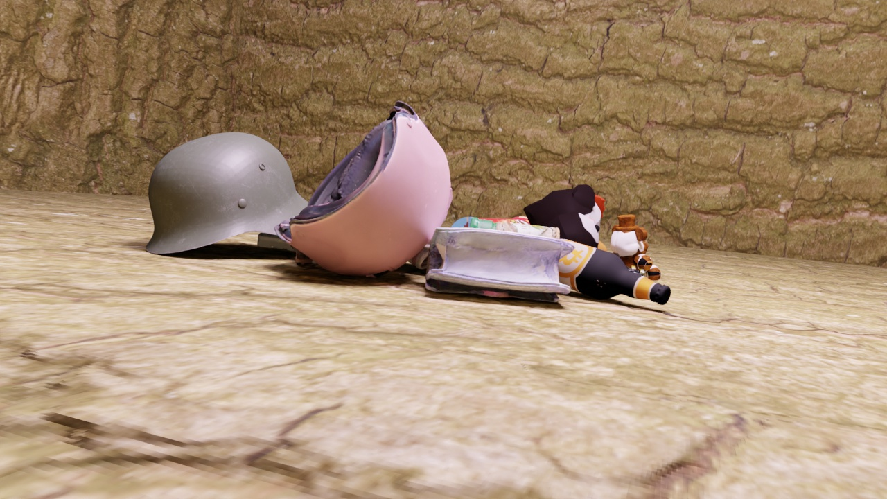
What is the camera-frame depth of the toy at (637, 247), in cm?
103.6
